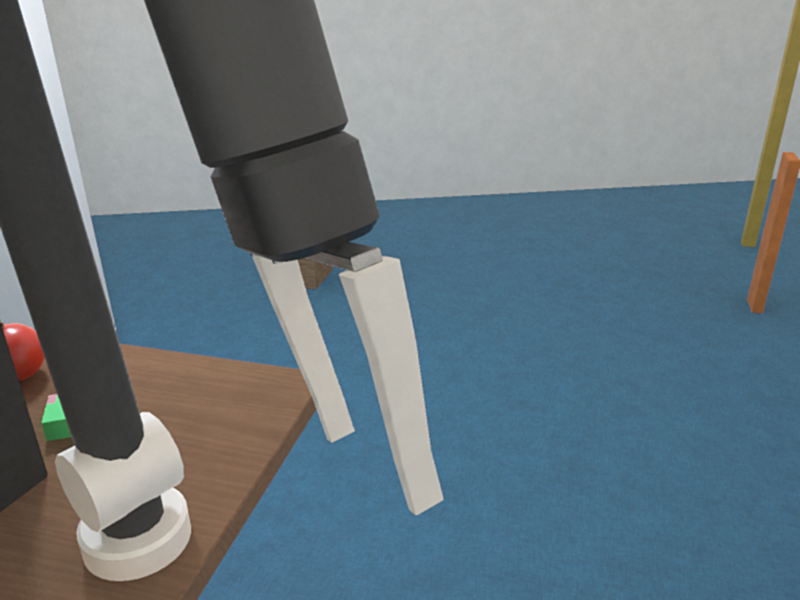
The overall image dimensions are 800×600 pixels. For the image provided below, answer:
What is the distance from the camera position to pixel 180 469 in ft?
2.20

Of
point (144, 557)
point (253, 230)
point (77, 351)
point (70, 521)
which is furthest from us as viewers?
point (70, 521)

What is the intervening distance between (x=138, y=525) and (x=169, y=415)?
246mm

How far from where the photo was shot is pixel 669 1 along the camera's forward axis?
3483mm

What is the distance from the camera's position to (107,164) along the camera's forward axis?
11.457 feet

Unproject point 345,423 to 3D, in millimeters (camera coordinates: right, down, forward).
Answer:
(-32, 72, 410)

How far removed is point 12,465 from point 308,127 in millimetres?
644

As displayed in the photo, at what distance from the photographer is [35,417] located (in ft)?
2.94

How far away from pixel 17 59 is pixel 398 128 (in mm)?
3169

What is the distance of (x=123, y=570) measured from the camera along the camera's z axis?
25.76 inches

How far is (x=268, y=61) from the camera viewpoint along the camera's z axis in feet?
0.91

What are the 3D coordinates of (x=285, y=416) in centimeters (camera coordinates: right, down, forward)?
(-14.5, 14.8, 89.2)

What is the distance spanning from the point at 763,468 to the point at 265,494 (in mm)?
1292

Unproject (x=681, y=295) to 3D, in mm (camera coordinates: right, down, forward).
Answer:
(1091, -17, 2725)

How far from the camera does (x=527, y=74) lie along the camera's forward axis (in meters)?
3.56

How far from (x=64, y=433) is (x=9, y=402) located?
0.13 meters

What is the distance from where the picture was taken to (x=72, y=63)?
3264 mm

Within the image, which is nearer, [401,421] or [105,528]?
[401,421]

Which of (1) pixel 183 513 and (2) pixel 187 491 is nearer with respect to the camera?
(1) pixel 183 513

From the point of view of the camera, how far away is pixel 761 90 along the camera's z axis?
3.75 m

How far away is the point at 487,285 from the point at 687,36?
6.081 feet

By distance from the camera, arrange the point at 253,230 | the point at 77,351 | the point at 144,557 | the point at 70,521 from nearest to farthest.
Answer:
1. the point at 253,230
2. the point at 77,351
3. the point at 144,557
4. the point at 70,521
